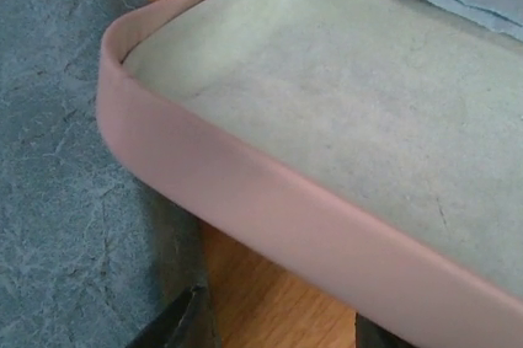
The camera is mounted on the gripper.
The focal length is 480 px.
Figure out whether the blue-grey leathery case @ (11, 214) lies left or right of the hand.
That's left.

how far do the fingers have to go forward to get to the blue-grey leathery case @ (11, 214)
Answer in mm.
18 mm along the approach axis.

